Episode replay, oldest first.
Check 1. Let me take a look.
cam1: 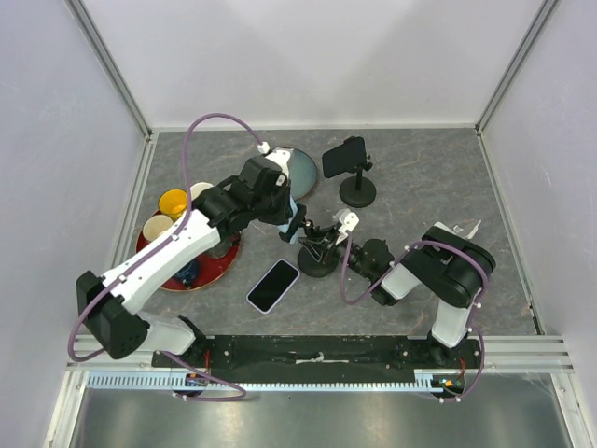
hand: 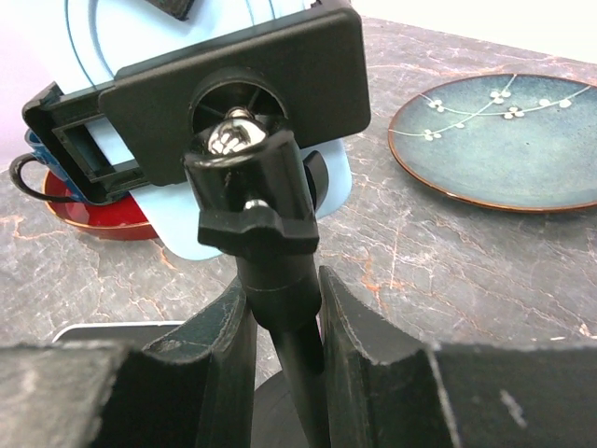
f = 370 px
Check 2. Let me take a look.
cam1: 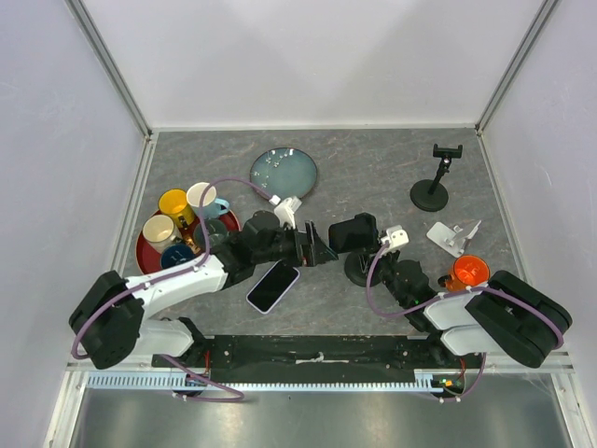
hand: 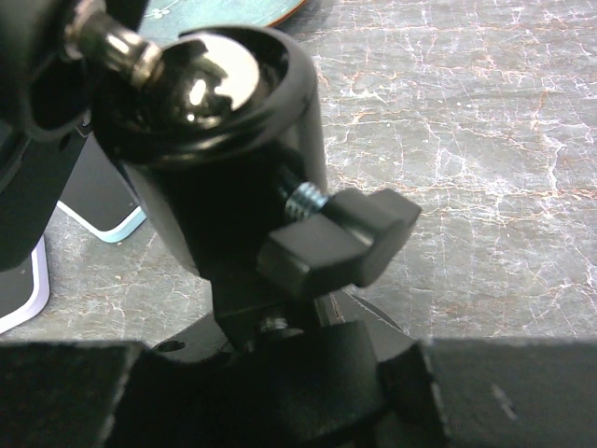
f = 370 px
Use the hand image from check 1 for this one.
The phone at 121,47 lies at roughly 10.1 centimetres from the camera.
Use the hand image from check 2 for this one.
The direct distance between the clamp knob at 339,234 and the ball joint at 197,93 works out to 3.6 centimetres.
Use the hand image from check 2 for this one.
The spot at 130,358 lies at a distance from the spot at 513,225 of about 23.0 centimetres.
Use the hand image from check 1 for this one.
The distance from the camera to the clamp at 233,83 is 9.1 centimetres.
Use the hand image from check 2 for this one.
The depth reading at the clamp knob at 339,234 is 6.2 centimetres.
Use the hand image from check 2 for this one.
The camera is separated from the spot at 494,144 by 24.6 centimetres.
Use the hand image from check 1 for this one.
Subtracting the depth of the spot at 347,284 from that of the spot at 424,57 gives 24.0 centimetres.
